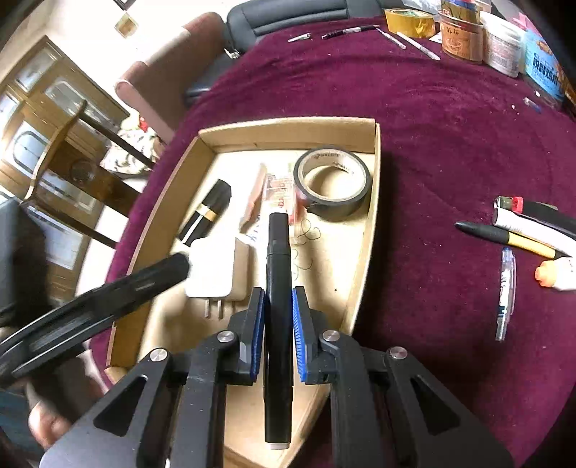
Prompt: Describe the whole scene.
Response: A gripper holds a slim black object above an open cardboard box containing a roll of tape, a white plug-like item and other small things. The box sits on a dark purple cloth, with pens and markers scattered to the right and tubs at the back. Chairs and part of the room can be seen beyond the table.

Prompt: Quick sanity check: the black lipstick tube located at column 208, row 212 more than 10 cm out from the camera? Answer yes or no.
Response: Yes.

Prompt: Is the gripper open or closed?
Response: It is closed around a slim black object.

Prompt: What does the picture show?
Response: A black gripper holds a long black pen-like object over a shallow cardboard box on a table with a dark purple cloth.

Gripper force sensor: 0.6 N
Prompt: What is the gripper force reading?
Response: 0.6 N

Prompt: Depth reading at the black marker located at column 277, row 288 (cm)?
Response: The depth is 11.8 cm.

